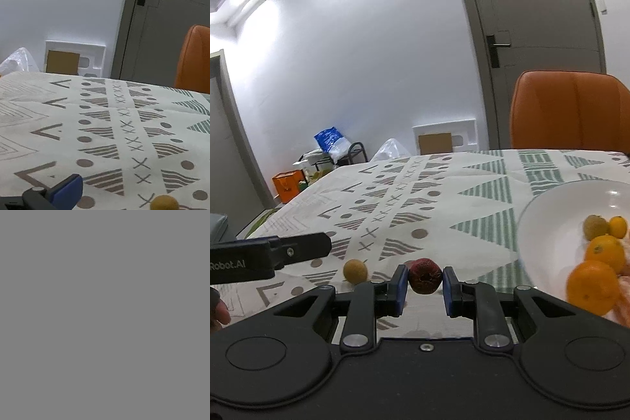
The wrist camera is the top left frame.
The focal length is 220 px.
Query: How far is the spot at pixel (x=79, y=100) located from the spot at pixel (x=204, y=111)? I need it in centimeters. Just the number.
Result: 23.8
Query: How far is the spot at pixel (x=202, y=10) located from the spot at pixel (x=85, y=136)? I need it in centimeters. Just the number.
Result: 161.4
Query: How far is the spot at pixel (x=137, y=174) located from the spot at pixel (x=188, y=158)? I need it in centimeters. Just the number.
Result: 7.8
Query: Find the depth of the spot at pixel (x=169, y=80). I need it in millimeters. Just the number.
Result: 1740
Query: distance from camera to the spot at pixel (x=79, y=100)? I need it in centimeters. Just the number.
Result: 38.6
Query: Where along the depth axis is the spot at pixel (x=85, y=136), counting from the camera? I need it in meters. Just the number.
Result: 0.289
